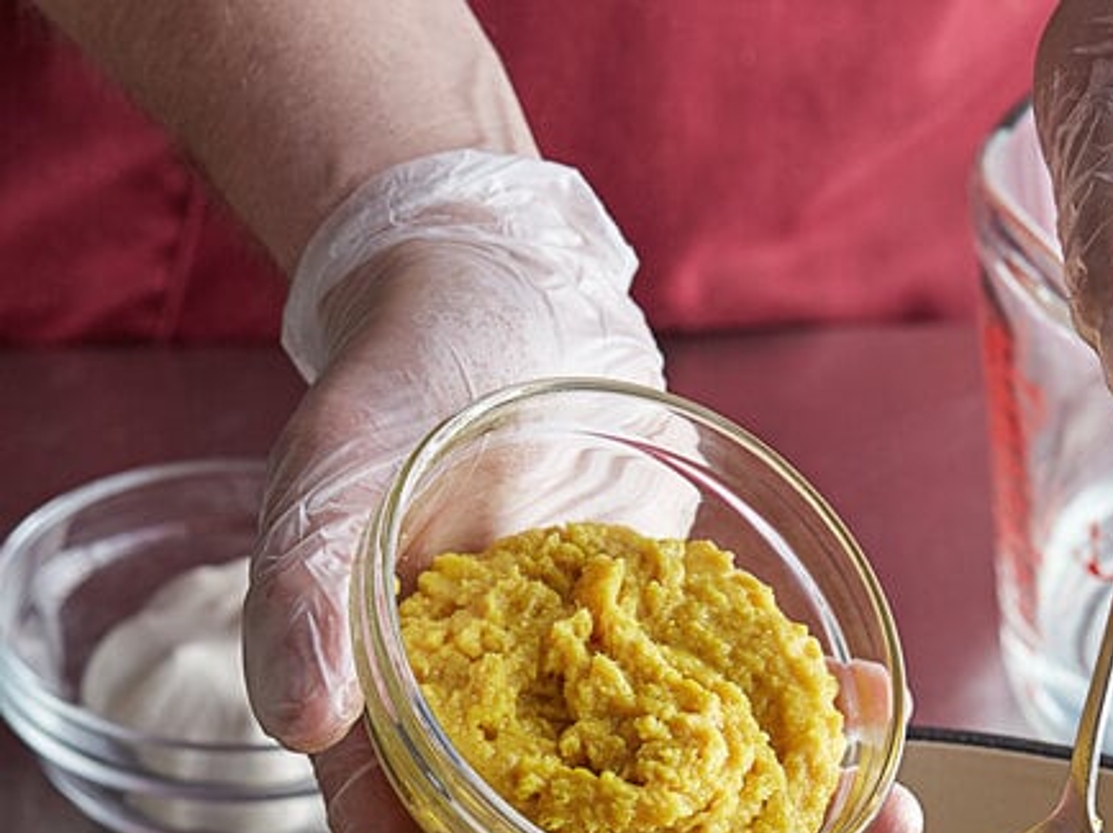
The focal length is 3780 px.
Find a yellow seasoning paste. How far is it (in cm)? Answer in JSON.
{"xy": [632, 698], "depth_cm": 64.4}
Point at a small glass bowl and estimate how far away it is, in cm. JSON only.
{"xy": [644, 493], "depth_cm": 70.6}
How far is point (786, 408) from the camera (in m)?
0.976
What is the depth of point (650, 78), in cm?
94.3
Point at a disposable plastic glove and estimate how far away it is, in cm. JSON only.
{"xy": [375, 390], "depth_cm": 70.6}
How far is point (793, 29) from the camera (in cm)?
94.6
